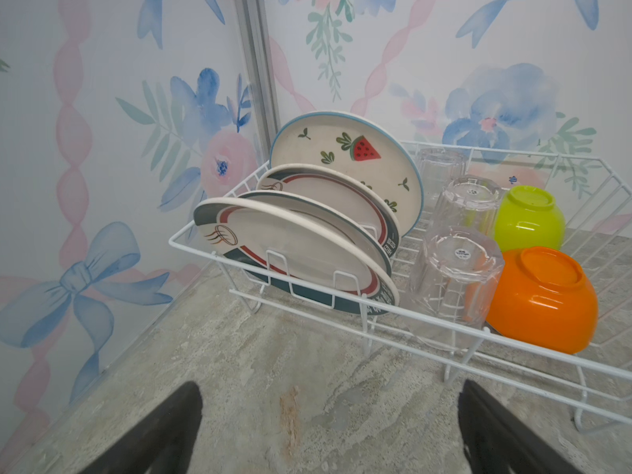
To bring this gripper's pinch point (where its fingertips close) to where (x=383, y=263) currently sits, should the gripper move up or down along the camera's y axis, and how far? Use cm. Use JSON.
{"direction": "up", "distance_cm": 3.3}

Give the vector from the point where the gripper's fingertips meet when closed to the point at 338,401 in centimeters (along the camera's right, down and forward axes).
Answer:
(1.8, 9.4, 15.5)

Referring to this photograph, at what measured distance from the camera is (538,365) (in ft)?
0.855

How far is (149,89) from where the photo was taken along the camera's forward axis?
1.115ft

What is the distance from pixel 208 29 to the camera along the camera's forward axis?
15.82 inches

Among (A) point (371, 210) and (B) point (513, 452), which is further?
(A) point (371, 210)

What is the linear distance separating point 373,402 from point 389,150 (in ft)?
0.779

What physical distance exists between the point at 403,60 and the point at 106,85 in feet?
1.282

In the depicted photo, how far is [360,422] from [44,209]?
34.9 centimetres

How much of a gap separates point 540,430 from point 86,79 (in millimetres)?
526

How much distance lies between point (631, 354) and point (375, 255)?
312mm

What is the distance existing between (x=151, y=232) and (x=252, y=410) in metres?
0.258

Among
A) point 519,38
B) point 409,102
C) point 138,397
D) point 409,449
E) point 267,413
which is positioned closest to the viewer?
point 409,449

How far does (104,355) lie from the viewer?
1.115 ft

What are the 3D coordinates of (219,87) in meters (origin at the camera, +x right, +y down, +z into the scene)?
(-0.153, -0.225, 0.441)

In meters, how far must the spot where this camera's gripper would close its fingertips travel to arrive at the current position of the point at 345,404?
0.182

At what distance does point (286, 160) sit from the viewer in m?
0.332

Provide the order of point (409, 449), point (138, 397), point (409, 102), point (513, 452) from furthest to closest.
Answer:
point (409, 102)
point (138, 397)
point (409, 449)
point (513, 452)

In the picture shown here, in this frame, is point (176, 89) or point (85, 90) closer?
point (85, 90)

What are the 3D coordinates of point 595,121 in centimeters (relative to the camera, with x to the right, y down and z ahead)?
(39.3, -15.2, 35.4)

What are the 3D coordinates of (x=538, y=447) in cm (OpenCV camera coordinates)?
(5.4, 4.7, 6.0)

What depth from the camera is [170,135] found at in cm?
37.6

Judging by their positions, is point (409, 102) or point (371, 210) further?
point (409, 102)

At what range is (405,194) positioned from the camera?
0.310 meters

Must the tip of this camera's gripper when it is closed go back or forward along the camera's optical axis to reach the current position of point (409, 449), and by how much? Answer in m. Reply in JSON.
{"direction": "forward", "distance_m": 0.123}

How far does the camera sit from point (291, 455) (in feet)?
0.723

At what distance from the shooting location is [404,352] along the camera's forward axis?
27.9 centimetres
